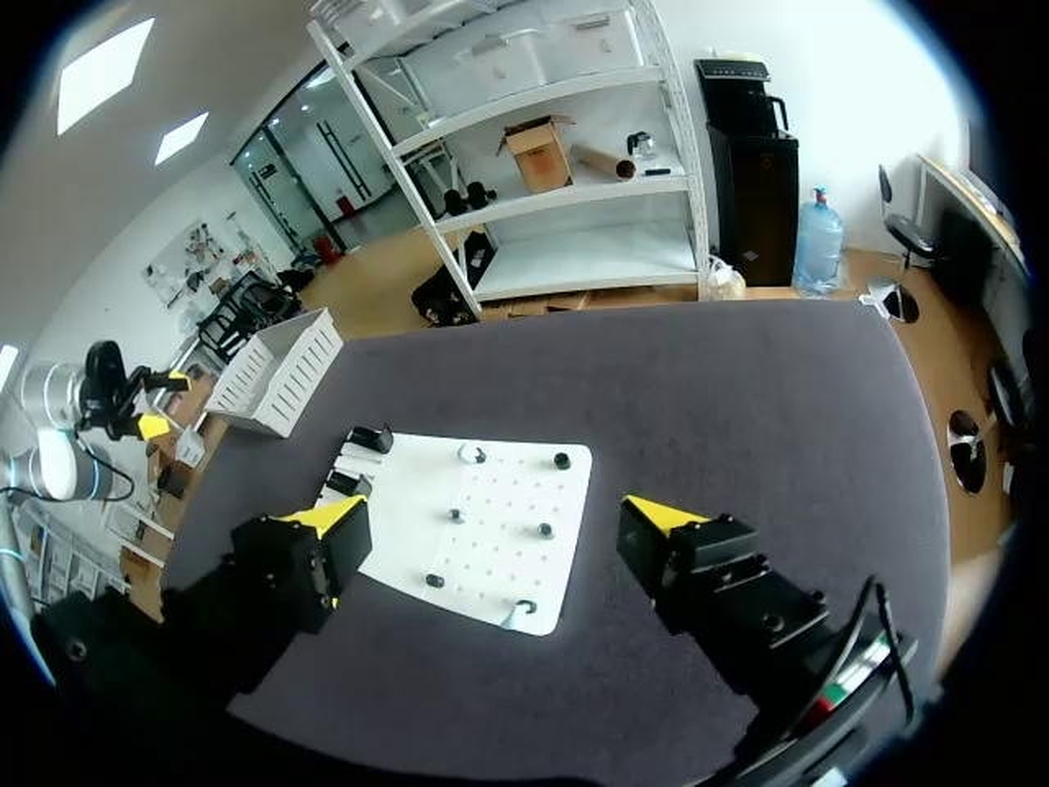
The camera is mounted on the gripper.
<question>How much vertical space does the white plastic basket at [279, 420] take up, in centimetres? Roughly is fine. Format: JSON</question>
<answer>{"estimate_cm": 8}</answer>
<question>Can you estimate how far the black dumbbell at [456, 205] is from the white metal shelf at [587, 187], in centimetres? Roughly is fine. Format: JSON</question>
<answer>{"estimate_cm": 59}</answer>
